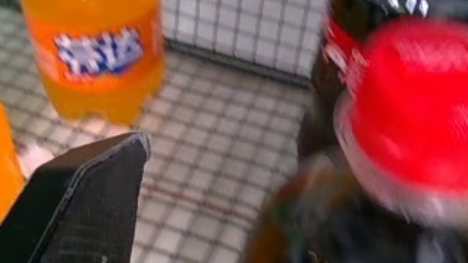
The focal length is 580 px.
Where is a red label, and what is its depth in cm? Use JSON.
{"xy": [84, 59], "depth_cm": 28.3}
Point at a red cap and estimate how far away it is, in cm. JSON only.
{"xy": [445, 107], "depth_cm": 8.4}
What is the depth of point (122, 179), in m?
0.090
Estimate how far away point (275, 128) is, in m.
0.321
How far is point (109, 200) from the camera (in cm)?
8.3
